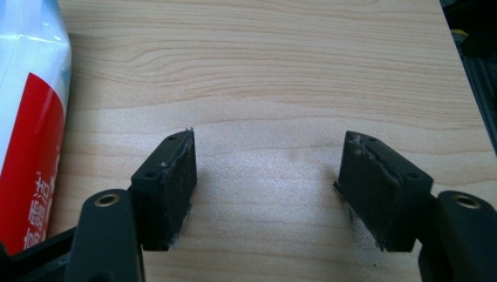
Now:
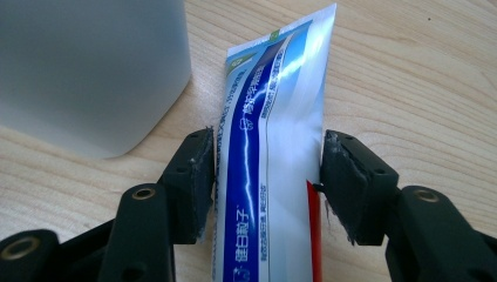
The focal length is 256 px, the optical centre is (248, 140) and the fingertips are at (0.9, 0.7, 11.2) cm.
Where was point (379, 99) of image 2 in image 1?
[163, 26]
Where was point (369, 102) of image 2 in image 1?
[154, 31]
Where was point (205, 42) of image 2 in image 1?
out of view
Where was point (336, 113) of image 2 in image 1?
[120, 45]
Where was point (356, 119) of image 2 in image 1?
[141, 44]
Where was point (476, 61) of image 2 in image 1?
out of view
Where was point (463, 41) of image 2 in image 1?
out of view
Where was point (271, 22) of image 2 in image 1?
out of view
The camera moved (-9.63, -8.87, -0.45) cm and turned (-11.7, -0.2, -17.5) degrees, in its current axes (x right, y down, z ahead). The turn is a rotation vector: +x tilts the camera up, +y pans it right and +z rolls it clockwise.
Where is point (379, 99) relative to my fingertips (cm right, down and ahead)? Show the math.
Same point in image 1: (163, 26)
Lens distortion: small
Without the rotation = (163, 26) rotated by (11.7, 0.2, 17.5) degrees = (205, -67)
Shift in x = 205 - 379 = -174 px
Pixels from centre = 205 - 248 = -43 px
Depth = (focal length × move right - pixels from centre × move ahead) / shift = (256 × (-9.63) - (-43) × (-0.45)) / (-174) = (-2465.28 - 19.35) / (-174) = -2484.63 / (-174) = 14.3 cm
Right of the camera = (x - centre x) × depth / focal length = (379 - 248) × 14.3 / 256 = 7.3 cm
Down from the camera = (y - centre y) × depth / focal length = (99 - 140) × 14.3 / 256 = -2.3 cm
Offset = (right, down, depth) - fingertips = (7.3, -2.3, 14.3) - (0.9, 0.7, 11.2) = (6.4, -3.0, 3.1) cm
Is that point where the fingertips would close? no
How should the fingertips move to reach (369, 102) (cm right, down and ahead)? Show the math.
Same point in image 1: (154, 31)
Lens distortion: small
Without the rotation = (154, 31) rotated by (11.7, 0.2, 17.5) degrees = (193, -65)
Shift in x = 193 - 369 = -176 px
Pixels from centre = 193 - 248 = -55 px
Depth = (focal length × move right - pixels from centre × move ahead) / shift = (256 × (-9.63) - (-55) × (-0.45)) / (-176) = (-2465.28 - 24.75) / (-176) = -2490.03 / (-176) = 14.1 cm
Right of the camera = (x - centre x) × depth / focal length = (369 - 248) × 14.1 / 256 = 6.7 cm
Down from the camera = (y - centre y) × depth / focal length = (102 - 140) × 14.1 / 256 = -2.1 cm
Offset = (right, down, depth) - fingertips = (6.7, -2.1, 14.1) - (0.9, 0.7, 11.2) = (5.8, -2.8, 2.9) cm
Is that point where the fingertips would close? no
